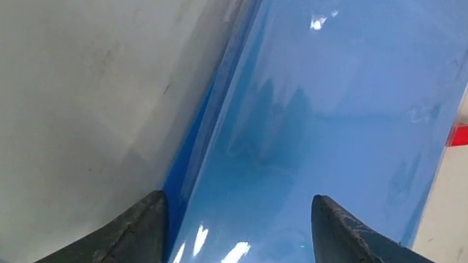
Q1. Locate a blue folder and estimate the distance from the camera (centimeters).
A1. 352,111, 20.2 centimeters

